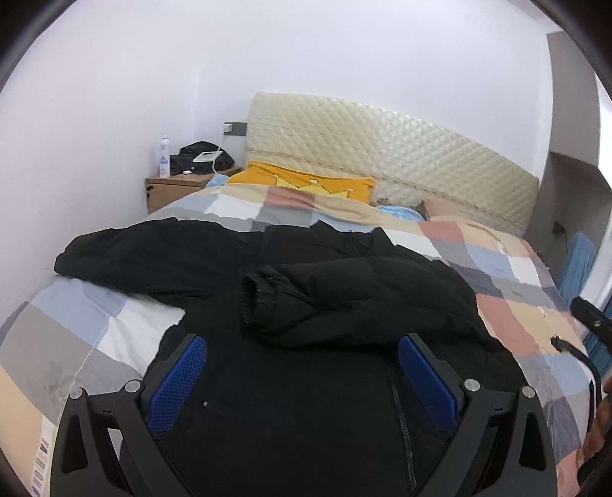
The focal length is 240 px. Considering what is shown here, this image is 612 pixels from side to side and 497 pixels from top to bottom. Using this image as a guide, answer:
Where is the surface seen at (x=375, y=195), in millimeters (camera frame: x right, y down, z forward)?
(364, -362, 1108)

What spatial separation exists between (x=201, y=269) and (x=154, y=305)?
0.357 feet

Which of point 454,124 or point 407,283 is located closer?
point 407,283

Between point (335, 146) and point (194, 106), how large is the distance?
3.208ft

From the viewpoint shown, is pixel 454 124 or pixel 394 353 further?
pixel 454 124

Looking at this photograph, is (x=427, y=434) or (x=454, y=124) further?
(x=454, y=124)

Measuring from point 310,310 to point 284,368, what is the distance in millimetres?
80

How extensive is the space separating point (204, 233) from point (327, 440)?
398 mm

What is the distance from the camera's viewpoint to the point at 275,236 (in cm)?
50.8

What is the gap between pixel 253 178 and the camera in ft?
3.067

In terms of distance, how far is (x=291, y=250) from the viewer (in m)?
0.487

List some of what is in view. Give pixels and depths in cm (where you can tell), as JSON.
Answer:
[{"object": "checkered bedspread", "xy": [509, 306]}, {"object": "white bottle", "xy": [165, 156], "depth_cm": 94.3}]

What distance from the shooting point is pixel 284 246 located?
0.493 metres

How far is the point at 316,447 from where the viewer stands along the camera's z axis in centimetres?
16.9

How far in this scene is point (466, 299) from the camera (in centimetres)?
33.8

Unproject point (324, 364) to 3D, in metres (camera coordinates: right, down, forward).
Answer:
(0.027, 0.116, 0.263)

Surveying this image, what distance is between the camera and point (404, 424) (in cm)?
19.1

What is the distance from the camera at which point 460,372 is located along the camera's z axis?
0.837 ft
